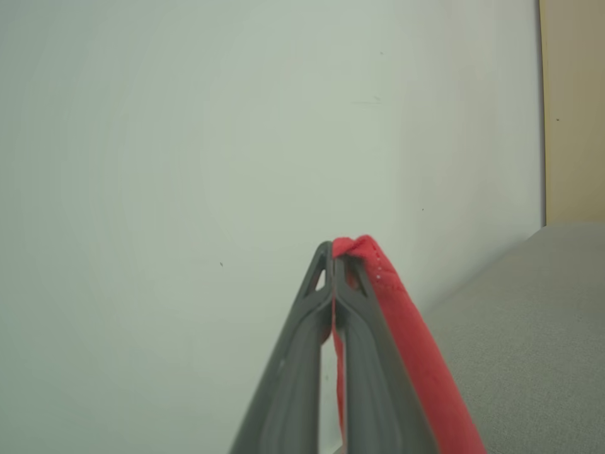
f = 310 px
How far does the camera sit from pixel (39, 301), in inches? 16.3 in
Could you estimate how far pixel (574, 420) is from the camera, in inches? 13.8 in
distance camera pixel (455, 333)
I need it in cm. 59.5 cm
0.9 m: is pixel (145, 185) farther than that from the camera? no
